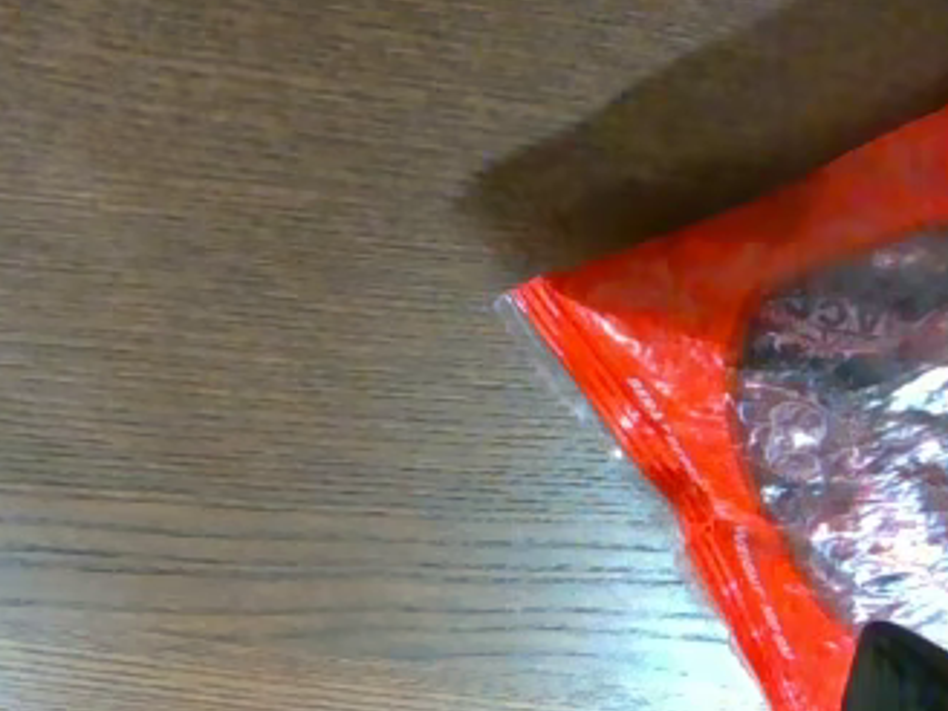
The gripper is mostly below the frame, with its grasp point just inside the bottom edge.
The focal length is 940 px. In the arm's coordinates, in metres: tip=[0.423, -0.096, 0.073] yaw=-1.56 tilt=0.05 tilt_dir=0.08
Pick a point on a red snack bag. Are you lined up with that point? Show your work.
Red snack bag: at (946, 374)
Going straight down, the gripper lands at: (389, 357)
Error right in the picture ≈ 0.083 m
Error up in the picture ≈ 0.011 m
Picture right, in the arm's axes = (cos(yaw), sin(yaw)) = (cos(-1.56), sin(-1.56)) = (0.011, -1.000)
Picture up, in the arm's axes = (-sin(yaw), cos(yaw)) = (1.000, 0.011)
Move = error right * picture right + error up * picture up = 0.083 * (0.011, -1.000) + 0.011 * (1.000, 0.011) = (0.012, -0.083) m
New position = tip + move = (0.423, -0.096) + (0.012, -0.083) = (0.435, -0.179) m
Length of the move = sqrt(0.012^2 + (-0.083)^2) = 0.084 m
Lined up (within 0.02 m)? 0.084 >= 0.02, so no
